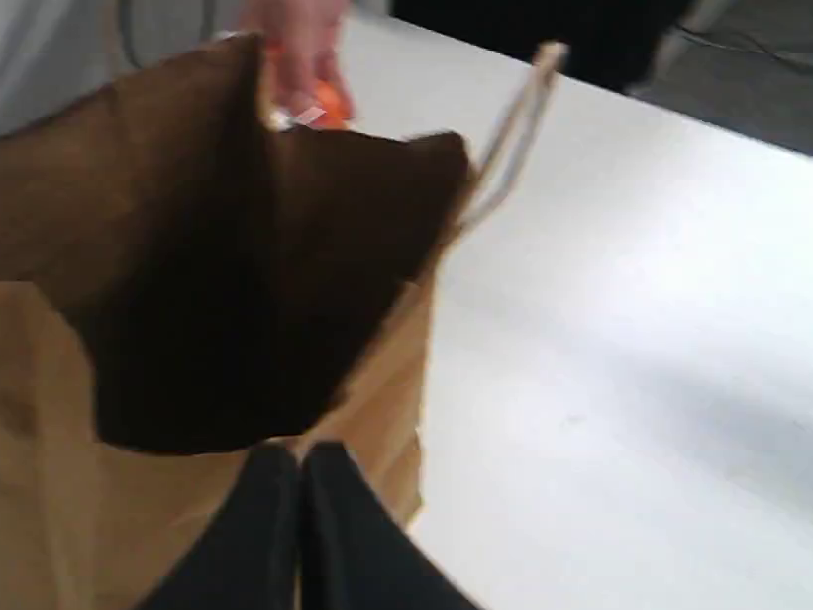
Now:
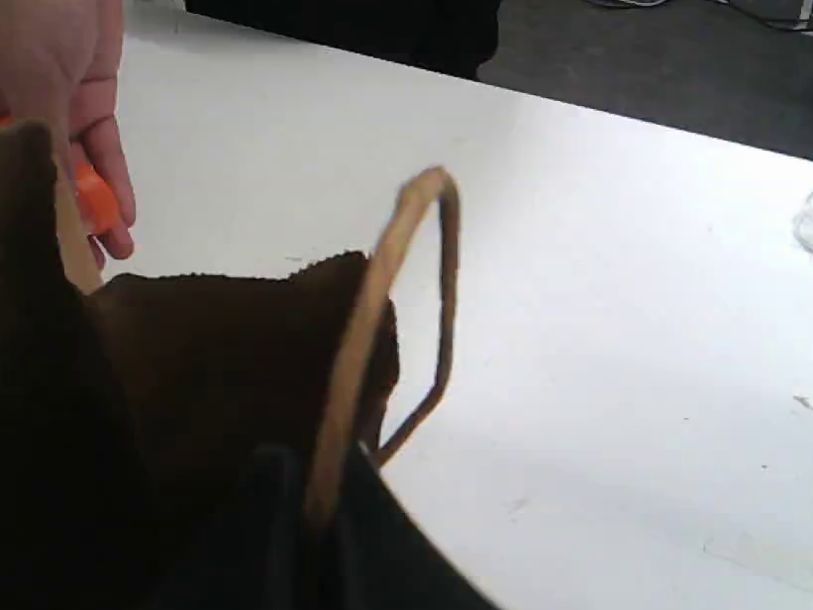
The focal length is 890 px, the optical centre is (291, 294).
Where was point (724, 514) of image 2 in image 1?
[750, 452]
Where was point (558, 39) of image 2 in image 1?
[743, 93]
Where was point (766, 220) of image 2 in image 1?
out of view
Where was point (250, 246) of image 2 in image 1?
hidden
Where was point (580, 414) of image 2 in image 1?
[643, 359]
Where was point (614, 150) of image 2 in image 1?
[731, 161]
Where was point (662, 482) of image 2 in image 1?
[702, 420]
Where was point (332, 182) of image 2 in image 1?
hidden
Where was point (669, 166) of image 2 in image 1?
[780, 181]
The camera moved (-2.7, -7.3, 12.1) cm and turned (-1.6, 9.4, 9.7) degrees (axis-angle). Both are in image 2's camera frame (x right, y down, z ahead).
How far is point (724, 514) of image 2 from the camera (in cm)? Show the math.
Match in image 1: (750, 452)
Lens distortion: small
Without the rotation = (750, 452) rotated by (1.6, -9.4, -9.7) degrees = (594, 355)
Disparity in y = 355 - 514 = -159 px
Pixels from centre = 355 - 294 = 61 px
Depth = (focal length × move down - pixels from centre × move ahead) / disparity = (890 × (-7.3) - 61 × 12.1) / (-159) = (-6497 - 738.1) / (-159) = -7235.1 / (-159) = 45.5 cm
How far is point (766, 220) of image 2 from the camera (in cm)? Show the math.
Match in image 1: out of view, so can't triangulate
Depth by eye ≈ 61.5 cm
